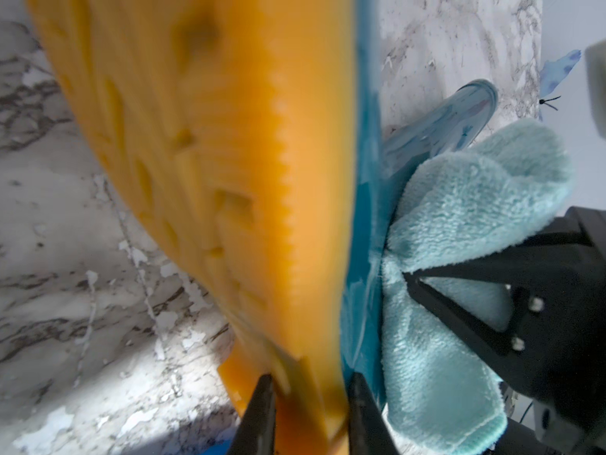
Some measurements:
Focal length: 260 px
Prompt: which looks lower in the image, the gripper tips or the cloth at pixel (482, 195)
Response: the gripper tips

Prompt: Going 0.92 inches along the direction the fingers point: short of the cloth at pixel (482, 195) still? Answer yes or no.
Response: yes

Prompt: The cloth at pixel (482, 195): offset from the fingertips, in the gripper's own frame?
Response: right: 2.9 inches / up: 2.1 inches / forward: 1.6 inches

